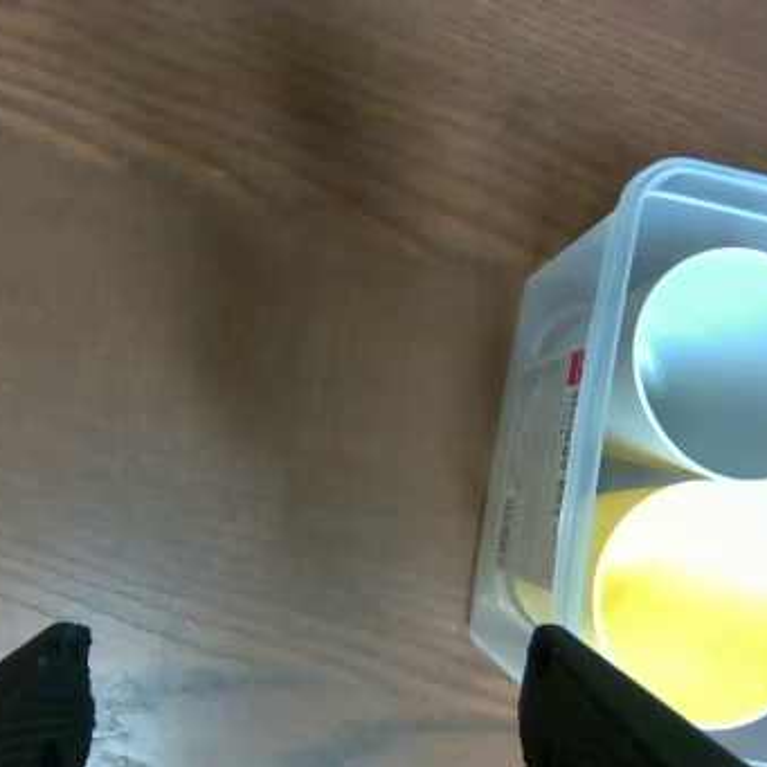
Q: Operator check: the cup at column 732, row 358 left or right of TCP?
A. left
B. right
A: B
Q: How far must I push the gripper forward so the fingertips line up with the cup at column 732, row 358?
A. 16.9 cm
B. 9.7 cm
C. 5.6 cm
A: A
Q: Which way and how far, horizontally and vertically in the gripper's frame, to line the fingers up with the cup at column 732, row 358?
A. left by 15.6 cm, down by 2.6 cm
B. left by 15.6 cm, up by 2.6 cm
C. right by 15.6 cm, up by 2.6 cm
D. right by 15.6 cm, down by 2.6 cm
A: D
